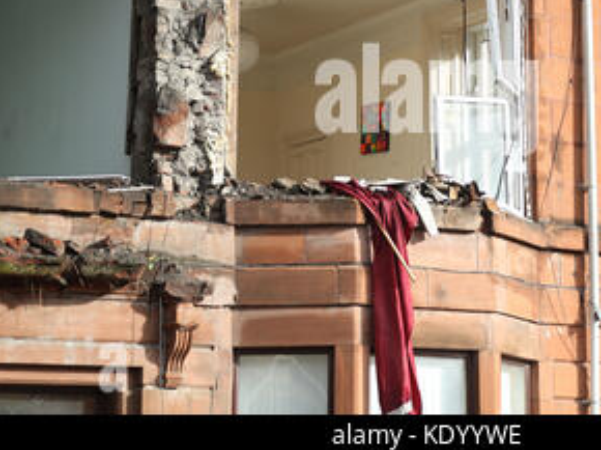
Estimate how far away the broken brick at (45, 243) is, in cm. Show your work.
Edge pixels: (23, 233), (63, 252)
True size ~ 41.0 cm
Size in pixels = sqrt((63 - 23)**2 + (252 - 233)**2) = 44 px
Focal length ~ 1800 px
Distance = focal length * true size / size in pixels = 1800 * 41.0 / 44 = 1677.3 cm
